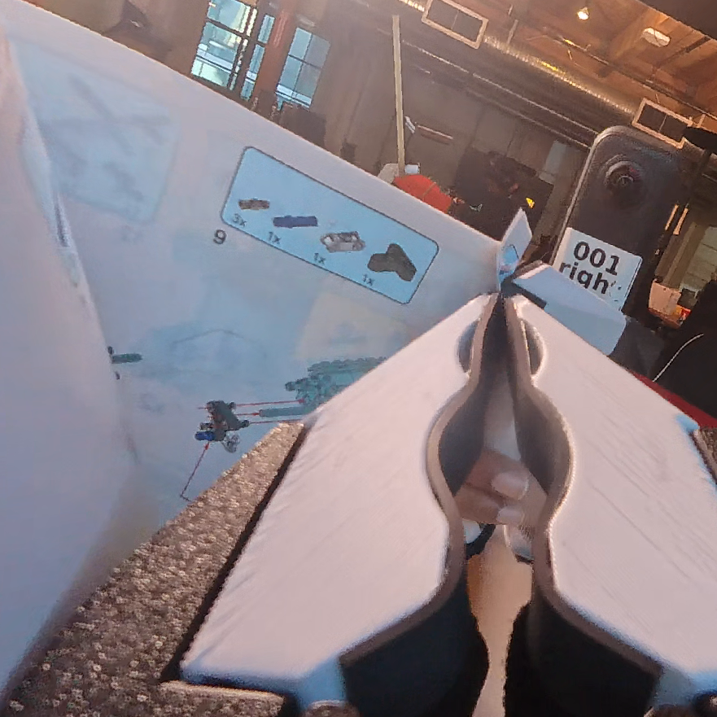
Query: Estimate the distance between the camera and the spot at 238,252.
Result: 16.6 cm.
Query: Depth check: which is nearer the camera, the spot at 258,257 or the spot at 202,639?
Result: The spot at 202,639.
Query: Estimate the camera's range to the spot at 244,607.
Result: 7.5 cm.
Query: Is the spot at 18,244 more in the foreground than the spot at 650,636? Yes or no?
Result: No.
